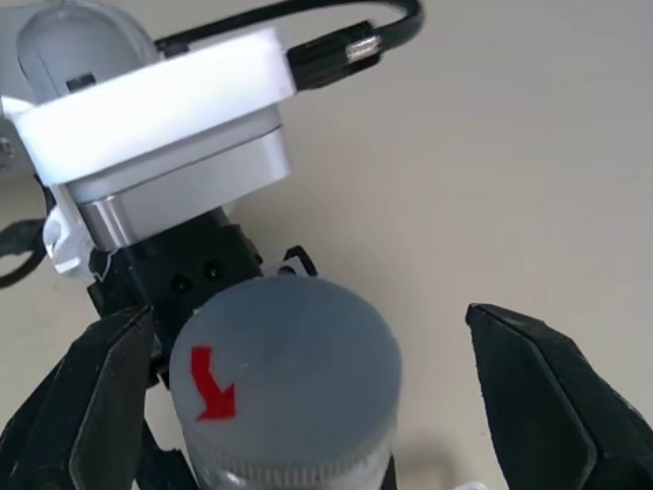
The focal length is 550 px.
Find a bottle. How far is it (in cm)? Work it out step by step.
Pixel: (286, 384)
Edges: (173, 402), (399, 402)
Apparent span = 399 - 173 = 226 px
Real span ≈ 4.3 cm
Depth = focal length * real span / apparent span = 550 * 4.3 / 226 = 10.5 cm
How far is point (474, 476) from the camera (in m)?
0.278
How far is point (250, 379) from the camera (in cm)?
10.7
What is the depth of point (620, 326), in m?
0.329
